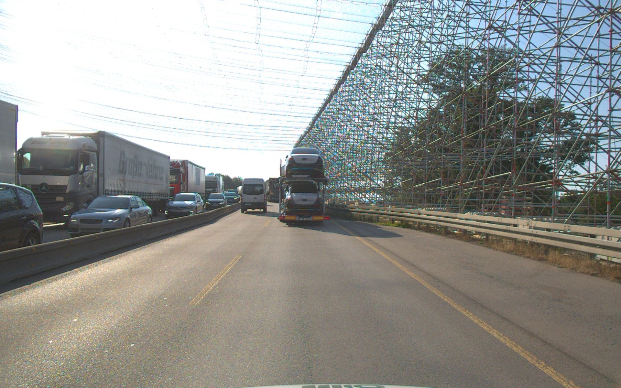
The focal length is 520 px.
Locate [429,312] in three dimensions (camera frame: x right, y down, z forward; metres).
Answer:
(1.51, 1.54, 6.91)

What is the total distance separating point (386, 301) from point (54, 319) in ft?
14.3

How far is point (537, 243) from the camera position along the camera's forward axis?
14088mm

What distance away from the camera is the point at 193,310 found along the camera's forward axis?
22.5 ft

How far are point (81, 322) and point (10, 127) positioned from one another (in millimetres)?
11841

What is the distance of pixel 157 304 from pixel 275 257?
5723 mm

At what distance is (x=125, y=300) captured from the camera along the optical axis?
7.31 meters

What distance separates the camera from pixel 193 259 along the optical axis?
12096 mm

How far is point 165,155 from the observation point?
3558cm

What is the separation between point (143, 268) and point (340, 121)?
184 feet

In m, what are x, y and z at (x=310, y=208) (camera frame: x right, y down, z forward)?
(-0.22, 0.79, 25.10)

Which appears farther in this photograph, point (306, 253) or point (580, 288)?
point (306, 253)

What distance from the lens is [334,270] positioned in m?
10.7

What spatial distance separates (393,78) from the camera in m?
39.8

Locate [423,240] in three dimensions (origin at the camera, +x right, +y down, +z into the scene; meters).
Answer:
(3.68, 1.62, 17.84)

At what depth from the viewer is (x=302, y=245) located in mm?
15855

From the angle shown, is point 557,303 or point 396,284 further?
point 396,284

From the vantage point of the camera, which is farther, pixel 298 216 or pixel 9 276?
pixel 298 216

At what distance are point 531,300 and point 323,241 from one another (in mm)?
10110

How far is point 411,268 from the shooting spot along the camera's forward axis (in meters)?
11.0

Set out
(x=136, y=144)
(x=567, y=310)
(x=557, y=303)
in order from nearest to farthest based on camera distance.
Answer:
(x=567, y=310) < (x=557, y=303) < (x=136, y=144)

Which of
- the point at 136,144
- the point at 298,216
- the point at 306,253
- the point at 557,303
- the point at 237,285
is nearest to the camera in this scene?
the point at 557,303

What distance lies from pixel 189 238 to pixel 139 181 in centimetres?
1288
